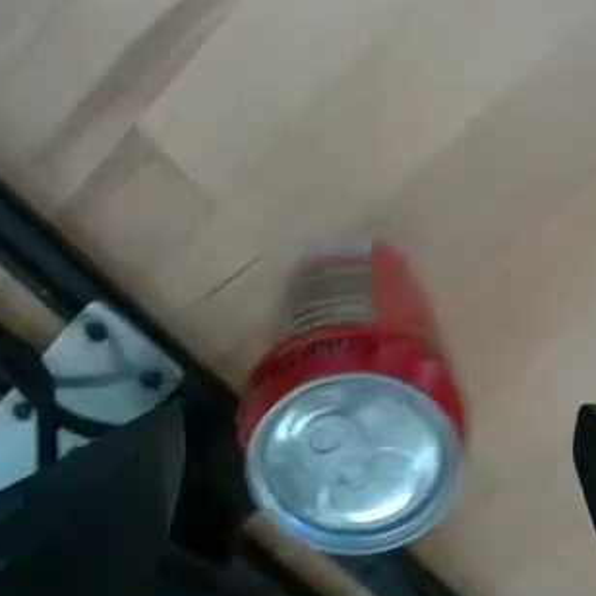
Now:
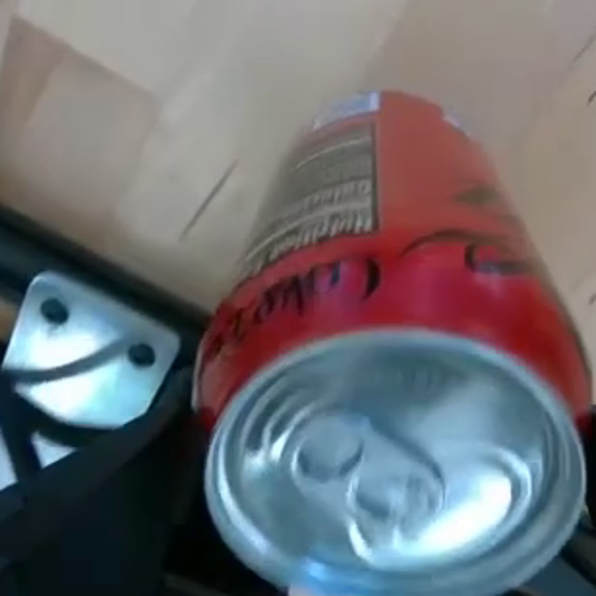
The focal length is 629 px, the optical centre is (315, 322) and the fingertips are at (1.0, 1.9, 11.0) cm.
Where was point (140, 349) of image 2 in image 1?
[150, 375]
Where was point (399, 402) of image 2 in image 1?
[368, 417]
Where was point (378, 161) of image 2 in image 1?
[371, 288]
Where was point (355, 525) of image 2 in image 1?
[326, 490]
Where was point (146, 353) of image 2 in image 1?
[154, 378]
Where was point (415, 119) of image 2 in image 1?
[391, 265]
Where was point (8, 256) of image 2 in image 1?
[71, 283]
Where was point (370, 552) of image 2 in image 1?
[330, 510]
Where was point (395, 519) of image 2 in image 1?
[351, 489]
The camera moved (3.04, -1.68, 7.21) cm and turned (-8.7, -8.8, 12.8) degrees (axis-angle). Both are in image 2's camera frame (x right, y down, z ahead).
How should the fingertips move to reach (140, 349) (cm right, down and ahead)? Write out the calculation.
Match in image 1: (150, 375)
Lens distortion: small
Without the rotation = (150, 375) rotated by (8.7, 8.8, -12.8) degrees = (255, 303)
Shift in x = 255 - 140 = 115 px
Pixels from centre = 255 - 315 = -60 px
Depth = (focal length * move right - pixels from centre * move ahead) / shift = (629 * 3.04 - (-60) * 7.21) / 115 = (1912.16 - (-432.6)) / 115 = 2344.76 / 115 = 20.4 cm
Right of the camera = (x - centre x) * depth / focal length = (140 - 315) * 20.4 / 629 = -5.7 cm
Down from the camera = (y - centre y) * depth / focal length = (349 - 322) * 20.4 / 629 = 0.9 cm
Offset = (right, down, depth) - fingertips = (-5.7, 0.9, 20.4) - (1.0, 1.9, 11.0) = (-6.7, -1.0, 9.4) cm
Between the fingers? no
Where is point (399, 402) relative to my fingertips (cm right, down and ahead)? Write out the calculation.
Match in image 1: (368, 417)
Lens distortion: small
Without the rotation = (368, 417) rotated by (8.7, 8.8, -12.8) degrees = (475, 297)
Shift in y = 297 - 402 = -105 px
Pixels from centre = 297 - 322 = -25 px
Depth = (focal length * move down - pixels from centre * move ahead) / shift = (629 * (-1.68) - (-25) * 7.21) / (-105) = (-1056.72 - (-180.25)) / (-105) = -876.47 / (-105) = 8.3 cm
Right of the camera = (x - centre x) * depth / focal length = (399 - 315) * 8.3 / 629 = 1.1 cm
Down from the camera = (y - centre y) * depth / focal length = (402 - 322) * 8.3 / 629 = 1.1 cm
Offset = (right, down, depth) - fingertips = (1.1, 1.1, 8.3) - (1.0, 1.9, 11.0) = (0.1, -0.8, -2.7) cm
Between the fingers? maybe
